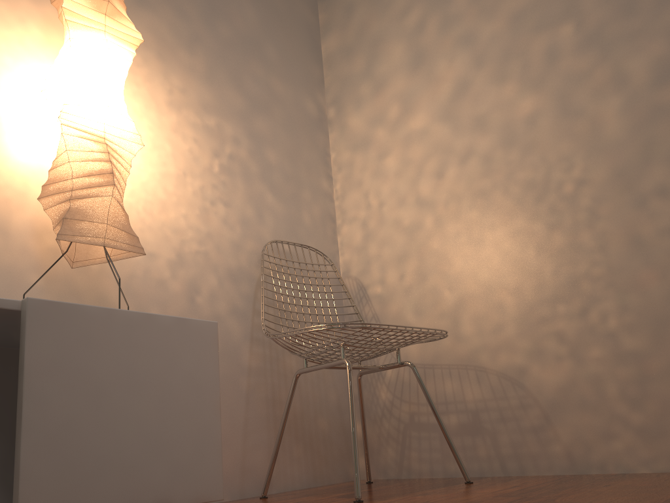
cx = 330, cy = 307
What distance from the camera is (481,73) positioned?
2140mm

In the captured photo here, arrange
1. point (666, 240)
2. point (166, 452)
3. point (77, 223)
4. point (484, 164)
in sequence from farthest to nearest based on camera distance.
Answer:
point (484, 164) → point (666, 240) → point (77, 223) → point (166, 452)

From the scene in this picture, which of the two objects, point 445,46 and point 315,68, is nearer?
point 445,46

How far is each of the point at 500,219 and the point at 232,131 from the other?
103 centimetres

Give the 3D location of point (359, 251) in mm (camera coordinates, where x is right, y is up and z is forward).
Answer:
(121, 234, 2420)

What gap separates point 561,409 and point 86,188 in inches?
58.9

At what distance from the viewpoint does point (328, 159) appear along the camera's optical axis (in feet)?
8.45

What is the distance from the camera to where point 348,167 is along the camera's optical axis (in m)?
2.52

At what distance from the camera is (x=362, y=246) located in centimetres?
241

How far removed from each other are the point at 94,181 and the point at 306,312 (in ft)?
3.46

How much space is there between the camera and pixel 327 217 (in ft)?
8.15

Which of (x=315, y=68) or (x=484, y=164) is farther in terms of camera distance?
(x=315, y=68)

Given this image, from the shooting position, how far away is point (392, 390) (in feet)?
7.31

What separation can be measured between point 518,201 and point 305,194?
0.86 meters

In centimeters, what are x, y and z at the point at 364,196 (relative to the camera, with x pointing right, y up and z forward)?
(14, 47, 244)

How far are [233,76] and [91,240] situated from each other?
45.4 inches

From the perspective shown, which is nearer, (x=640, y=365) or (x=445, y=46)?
(x=640, y=365)

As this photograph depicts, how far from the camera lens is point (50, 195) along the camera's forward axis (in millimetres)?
1383

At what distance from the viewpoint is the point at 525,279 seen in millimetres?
1934

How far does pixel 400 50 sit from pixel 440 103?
0.35 meters

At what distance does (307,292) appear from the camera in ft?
7.49

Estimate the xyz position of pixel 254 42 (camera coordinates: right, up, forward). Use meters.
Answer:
(-0.31, 1.08, 2.35)

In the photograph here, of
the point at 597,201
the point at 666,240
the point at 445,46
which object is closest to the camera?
the point at 666,240
